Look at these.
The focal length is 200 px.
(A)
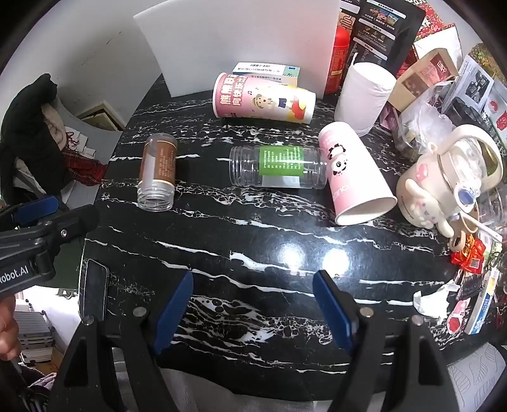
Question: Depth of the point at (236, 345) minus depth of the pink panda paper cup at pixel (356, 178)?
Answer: The point at (236, 345) sits 3.3 centimetres further back.

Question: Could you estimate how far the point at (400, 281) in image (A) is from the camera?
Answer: It's roughly 22.9 centimetres from the lens.

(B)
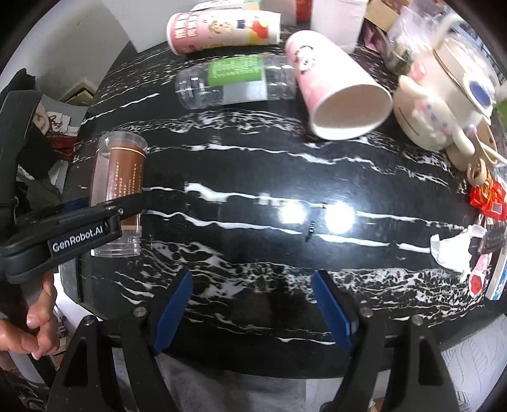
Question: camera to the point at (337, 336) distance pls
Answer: 7.2 centimetres, roughly.

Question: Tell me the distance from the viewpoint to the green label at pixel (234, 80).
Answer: Close to 16.2 centimetres.

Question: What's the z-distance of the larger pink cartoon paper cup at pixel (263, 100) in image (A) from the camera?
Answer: The larger pink cartoon paper cup at pixel (263, 100) in image (A) sits about 26.6 centimetres away.

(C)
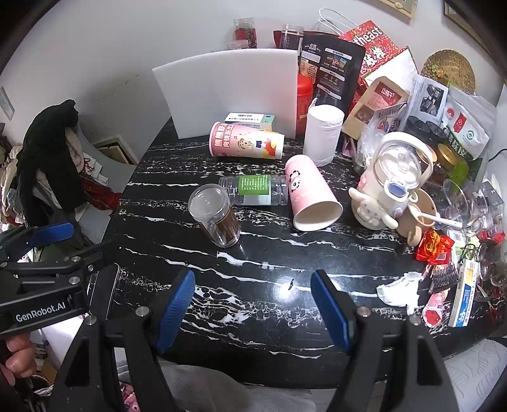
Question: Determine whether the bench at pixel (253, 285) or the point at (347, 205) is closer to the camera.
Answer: Looks like the bench at pixel (253, 285).

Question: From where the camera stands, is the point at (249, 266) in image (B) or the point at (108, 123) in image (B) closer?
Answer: The point at (249, 266) in image (B).

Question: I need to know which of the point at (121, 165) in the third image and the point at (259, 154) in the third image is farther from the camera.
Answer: It would be the point at (121, 165) in the third image.

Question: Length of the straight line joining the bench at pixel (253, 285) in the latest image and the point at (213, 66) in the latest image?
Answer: Roughly 45.9 centimetres in a straight line.

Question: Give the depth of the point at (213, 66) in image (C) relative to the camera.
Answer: 32.4 centimetres from the camera.

